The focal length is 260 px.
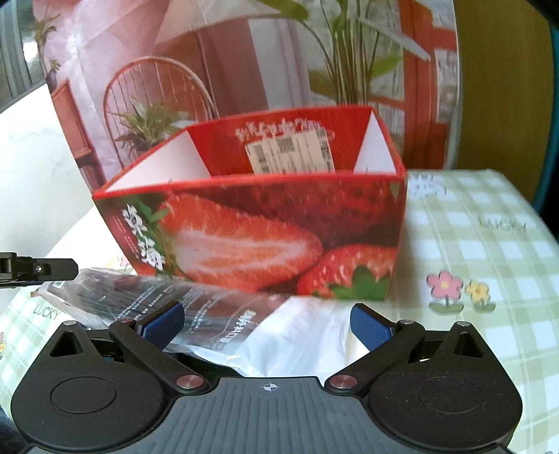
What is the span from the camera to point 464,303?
19.7cm

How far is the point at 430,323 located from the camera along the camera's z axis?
7.69 inches

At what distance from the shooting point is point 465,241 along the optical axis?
0.837 feet

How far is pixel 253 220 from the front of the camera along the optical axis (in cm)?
20.2

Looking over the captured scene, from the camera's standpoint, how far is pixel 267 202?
0.187 m

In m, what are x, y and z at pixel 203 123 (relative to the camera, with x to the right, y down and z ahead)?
(-0.108, -0.198, 0.388)

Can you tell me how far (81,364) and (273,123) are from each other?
0.378 m

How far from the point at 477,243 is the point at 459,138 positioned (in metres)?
0.283

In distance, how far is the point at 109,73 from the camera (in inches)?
19.73

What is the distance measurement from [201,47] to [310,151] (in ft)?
1.094

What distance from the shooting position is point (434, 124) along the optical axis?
1.276 ft

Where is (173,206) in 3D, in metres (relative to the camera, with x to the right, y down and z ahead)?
(-0.083, -0.032, 0.215)

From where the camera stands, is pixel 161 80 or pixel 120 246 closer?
pixel 120 246

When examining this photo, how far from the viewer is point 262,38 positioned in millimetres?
385

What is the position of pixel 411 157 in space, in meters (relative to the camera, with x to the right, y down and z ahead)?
(0.295, -0.180, 0.467)

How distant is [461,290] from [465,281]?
1.5 centimetres

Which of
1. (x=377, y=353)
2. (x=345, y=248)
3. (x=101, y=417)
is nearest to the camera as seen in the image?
(x=101, y=417)

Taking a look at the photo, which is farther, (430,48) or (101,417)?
(430,48)

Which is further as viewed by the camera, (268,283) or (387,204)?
(268,283)

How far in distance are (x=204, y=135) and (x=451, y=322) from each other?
0.430 metres

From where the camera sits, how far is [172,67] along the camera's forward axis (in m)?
0.453

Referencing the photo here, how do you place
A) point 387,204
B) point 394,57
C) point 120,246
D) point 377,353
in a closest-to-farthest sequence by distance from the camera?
point 377,353, point 387,204, point 120,246, point 394,57
